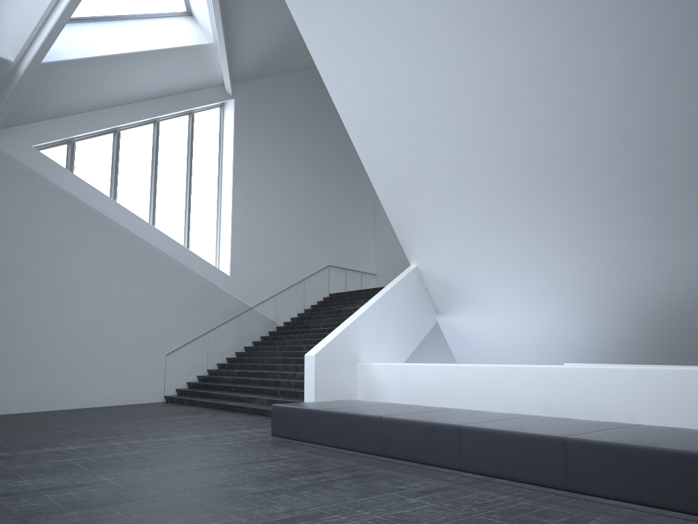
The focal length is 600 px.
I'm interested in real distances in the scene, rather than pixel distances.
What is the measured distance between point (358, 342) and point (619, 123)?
6.85 meters

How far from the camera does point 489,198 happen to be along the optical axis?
40.8ft

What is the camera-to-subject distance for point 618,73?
27.6ft

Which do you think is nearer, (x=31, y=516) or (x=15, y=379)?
(x=31, y=516)

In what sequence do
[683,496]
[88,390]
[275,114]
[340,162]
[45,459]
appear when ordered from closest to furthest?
[683,496] → [45,459] → [88,390] → [275,114] → [340,162]

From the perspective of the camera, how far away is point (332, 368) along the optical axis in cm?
1205

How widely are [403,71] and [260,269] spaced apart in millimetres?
10488

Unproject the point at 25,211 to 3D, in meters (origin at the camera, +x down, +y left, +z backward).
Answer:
(-1.17, 7.42, -13.87)

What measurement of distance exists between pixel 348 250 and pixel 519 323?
10.2 metres

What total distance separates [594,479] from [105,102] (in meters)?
14.7

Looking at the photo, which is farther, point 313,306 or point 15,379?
point 313,306

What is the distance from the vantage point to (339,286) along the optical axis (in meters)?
23.7

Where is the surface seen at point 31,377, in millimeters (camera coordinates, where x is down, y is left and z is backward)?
(2609, 7164, -13648)

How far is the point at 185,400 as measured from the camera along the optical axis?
15.5 meters

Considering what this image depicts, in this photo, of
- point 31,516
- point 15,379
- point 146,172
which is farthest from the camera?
point 146,172

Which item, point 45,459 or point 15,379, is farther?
point 15,379

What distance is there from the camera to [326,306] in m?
21.5

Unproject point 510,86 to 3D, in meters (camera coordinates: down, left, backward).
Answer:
(-2.84, -2.63, -9.83)

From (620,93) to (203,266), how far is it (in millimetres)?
12810

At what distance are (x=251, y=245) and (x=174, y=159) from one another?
12.0ft

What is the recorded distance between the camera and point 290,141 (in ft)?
72.4

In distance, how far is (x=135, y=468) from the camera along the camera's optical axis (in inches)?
269

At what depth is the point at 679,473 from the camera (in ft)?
14.4
